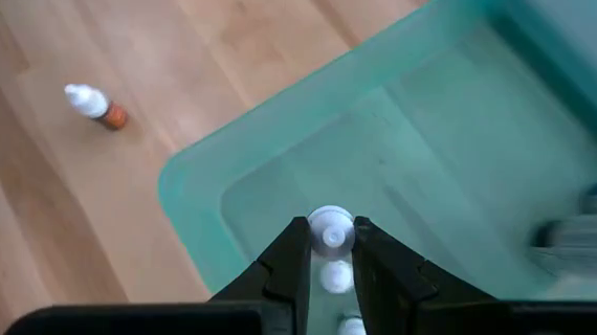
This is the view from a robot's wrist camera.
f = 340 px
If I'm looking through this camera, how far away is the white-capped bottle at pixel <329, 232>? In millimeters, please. It's roughly 103 mm from the lens.
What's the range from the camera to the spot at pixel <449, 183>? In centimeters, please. I'd say 23 cm.
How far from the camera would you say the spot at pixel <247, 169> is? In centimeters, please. The spot at pixel <247, 169> sits about 24 cm away.
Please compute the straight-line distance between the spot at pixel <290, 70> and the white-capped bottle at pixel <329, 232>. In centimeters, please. Roughly 18 cm in a straight line.
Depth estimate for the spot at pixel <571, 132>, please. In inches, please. Close to 9 in.
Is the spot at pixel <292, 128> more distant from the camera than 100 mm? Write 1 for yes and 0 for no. 1
